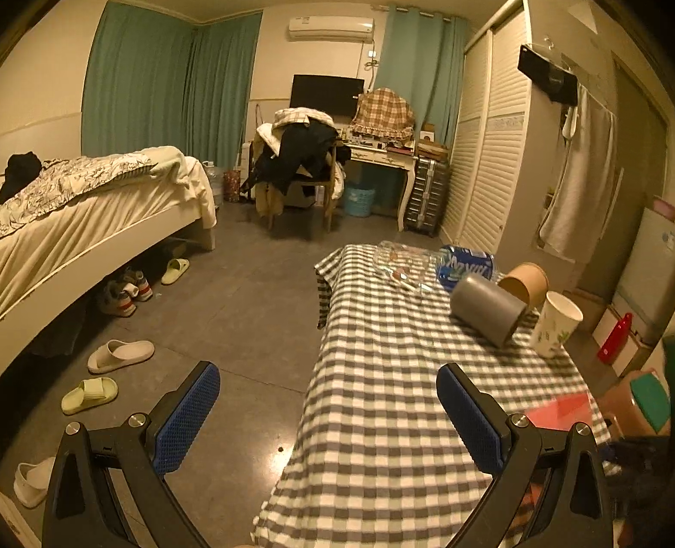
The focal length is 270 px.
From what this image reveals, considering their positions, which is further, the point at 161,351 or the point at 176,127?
the point at 176,127

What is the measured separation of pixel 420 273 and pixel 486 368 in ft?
0.727

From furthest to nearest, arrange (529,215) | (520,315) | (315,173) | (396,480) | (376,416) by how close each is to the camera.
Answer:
(315,173), (529,215), (520,315), (376,416), (396,480)

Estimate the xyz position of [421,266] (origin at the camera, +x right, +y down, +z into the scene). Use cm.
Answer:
(15.9, -1.6, 48.4)

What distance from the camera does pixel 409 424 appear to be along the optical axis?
204 millimetres

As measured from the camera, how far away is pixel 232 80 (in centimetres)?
238.3

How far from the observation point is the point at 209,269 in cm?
135.9

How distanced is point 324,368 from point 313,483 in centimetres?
12.5

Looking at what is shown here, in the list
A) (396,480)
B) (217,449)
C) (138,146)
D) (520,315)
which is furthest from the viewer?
(138,146)

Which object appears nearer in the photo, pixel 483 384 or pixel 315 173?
pixel 483 384

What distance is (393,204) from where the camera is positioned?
2605mm

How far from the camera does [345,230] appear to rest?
7.230ft

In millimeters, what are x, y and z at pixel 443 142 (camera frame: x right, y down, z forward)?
(1081, -1352, 2316)

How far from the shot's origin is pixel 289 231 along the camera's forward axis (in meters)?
2.008

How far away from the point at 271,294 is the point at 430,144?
1984 mm

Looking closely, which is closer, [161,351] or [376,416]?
[376,416]

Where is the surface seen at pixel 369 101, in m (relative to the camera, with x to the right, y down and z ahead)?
(0.325, -1.710, 2.210)

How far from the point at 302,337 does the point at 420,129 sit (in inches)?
92.42

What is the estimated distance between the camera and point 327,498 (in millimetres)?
138

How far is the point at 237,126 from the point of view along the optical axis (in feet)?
8.658

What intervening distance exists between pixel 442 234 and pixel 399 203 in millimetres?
534

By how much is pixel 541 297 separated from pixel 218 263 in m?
1.506

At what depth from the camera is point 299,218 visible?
2289 mm
